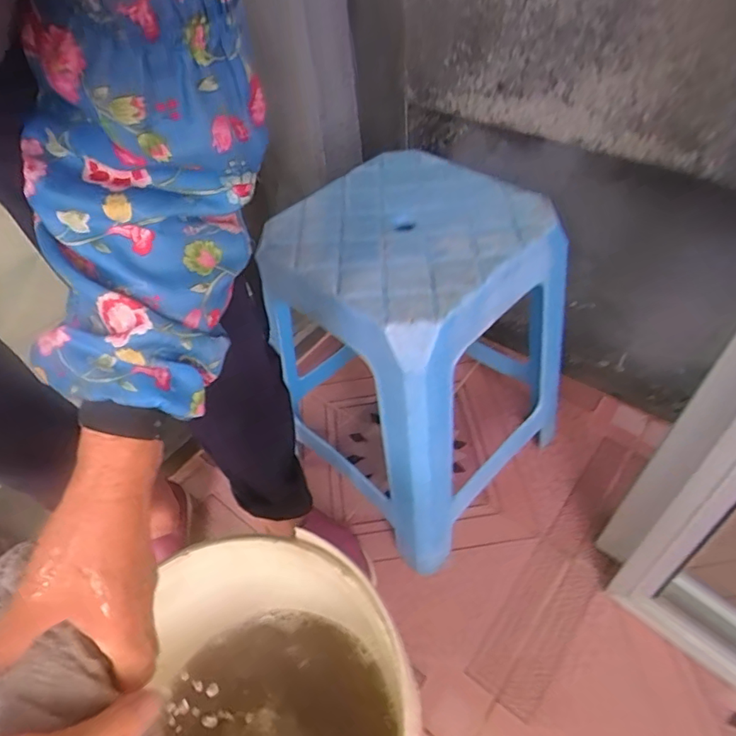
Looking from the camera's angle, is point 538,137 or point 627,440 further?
point 627,440

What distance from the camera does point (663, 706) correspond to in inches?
23.14

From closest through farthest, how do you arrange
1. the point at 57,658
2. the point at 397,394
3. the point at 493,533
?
the point at 57,658
the point at 397,394
the point at 493,533

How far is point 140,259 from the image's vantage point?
278mm

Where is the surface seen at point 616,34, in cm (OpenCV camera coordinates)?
(25.8, -34.5, 52.7)

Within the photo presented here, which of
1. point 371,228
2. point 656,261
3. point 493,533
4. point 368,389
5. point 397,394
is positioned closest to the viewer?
point 397,394

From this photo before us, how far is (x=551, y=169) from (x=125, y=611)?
2.223 ft

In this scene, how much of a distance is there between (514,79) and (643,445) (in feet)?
1.828

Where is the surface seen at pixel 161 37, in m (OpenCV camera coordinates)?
(-0.085, -0.136, 0.209)

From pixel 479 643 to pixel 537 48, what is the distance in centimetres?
73.9

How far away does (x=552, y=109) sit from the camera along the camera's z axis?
62.8cm

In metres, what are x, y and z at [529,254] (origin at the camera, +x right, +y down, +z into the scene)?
(0.163, -0.115, 0.515)

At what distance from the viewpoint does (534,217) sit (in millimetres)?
539

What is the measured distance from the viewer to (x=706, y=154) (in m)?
0.552

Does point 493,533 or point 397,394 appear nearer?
point 397,394

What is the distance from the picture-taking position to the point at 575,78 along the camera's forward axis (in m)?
0.586

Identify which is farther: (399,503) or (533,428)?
(533,428)

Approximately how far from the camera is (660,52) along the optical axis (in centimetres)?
51.3

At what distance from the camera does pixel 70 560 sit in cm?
27.9

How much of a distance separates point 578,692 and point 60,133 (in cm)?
74.0

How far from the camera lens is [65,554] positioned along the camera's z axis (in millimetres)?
279

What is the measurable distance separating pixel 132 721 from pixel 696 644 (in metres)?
0.626

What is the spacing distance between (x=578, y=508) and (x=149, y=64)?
30.00 inches
